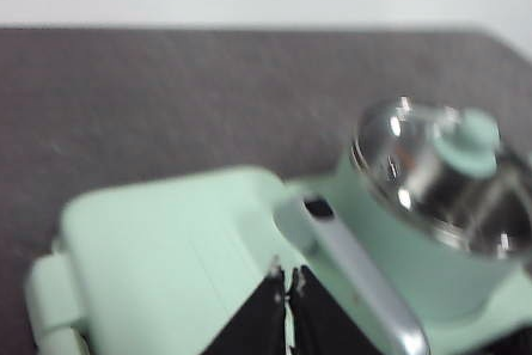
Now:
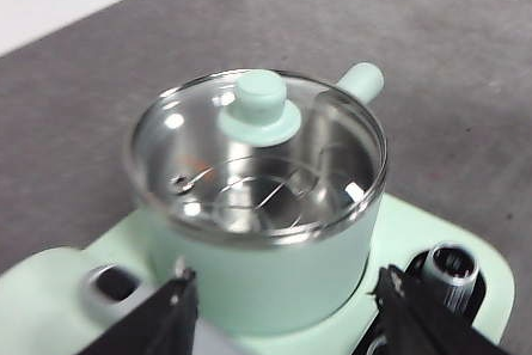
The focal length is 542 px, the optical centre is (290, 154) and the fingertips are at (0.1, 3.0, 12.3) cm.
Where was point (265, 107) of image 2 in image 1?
[478, 144]
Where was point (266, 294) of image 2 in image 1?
[408, 274]
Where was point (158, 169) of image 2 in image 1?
[371, 149]
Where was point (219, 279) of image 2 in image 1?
[385, 242]
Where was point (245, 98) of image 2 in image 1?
[466, 130]
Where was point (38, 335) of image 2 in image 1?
[244, 217]
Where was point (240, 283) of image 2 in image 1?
[398, 253]
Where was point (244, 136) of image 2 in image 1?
[449, 159]
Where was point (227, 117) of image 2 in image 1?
[441, 140]
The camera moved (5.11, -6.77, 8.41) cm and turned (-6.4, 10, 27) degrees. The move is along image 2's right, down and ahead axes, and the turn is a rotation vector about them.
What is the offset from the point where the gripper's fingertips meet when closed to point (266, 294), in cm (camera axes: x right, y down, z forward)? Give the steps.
In image 1: (408, 274)
Lens distortion: small
Without the rotation = (408, 274) rotated by (6.4, -10, -27) degrees = (340, 169)
Parallax in y = 169 - 294 = -125 px
Pixels from centre = 169 - 154 = 15 px
Depth = (focal length × move down - pixels from centre × move ahead) / parallax = (542 × (-6.77) - 15 × 8.41) / (-125) = (-3669.34 - 126.15) / (-125) = -3795.49 / (-125) = 30.4 cm
Right of the camera = (x - centre x) × depth / focal length = (266 - 290) × 30.4 / 542 = -1.3 cm
Down from the camera = (y - centre y) × depth / focal length = (294 - 154) × 30.4 / 542 = 7.9 cm
Offset = (right, down, depth) - fingertips = (-1.3, 7.9, 30.4) - (0.1, 3.0, 12.3) = (-1.4, 4.9, 18.1) cm
If I closed now, would that point be between the fingertips? no
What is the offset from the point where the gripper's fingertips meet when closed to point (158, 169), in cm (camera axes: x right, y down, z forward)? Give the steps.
In image 1: (371, 149)
Lens distortion: small
Without the rotation = (371, 149) rotated by (6.4, -10, -27) degrees = (254, 76)
Parallax in x = 254 - 158 = 96 px
Pixels from centre = 254 - 290 = -36 px
Depth = (focal length × move right - pixels from centre × move ahead) / parallax = (542 × 5.11 - (-36) × 8.41) / 96 = (2769.62 - (-302.76)) / 96 = 3072.38 / 96 = 32.0 cm
Right of the camera = (x - centre x) × depth / focal length = (158 - 290) × 32.0 / 542 = -7.8 cm
Down from the camera = (y - centre y) × depth / focal length = (169 - 154) × 32.0 / 542 = 0.9 cm
Offset = (right, down, depth) - fingertips = (-7.8, 0.9, 32.0) - (0.1, 3.0, 12.3) = (-7.9, -2.1, 19.7) cm
If I closed now, would that point be between the fingertips? no
